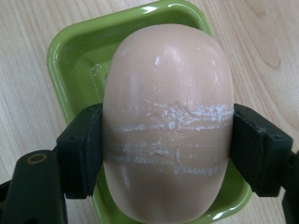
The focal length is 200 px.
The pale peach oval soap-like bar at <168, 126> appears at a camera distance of 3.0 inches.
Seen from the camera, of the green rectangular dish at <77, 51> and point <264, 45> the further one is point <264, 45>.
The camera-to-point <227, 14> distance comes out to 6.0 inches.
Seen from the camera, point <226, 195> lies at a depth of 4.7 inches.
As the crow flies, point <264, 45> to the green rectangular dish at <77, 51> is 5.3 inches.
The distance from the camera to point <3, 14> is 5.5 inches.
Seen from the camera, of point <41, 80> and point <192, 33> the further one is point <41, 80>.
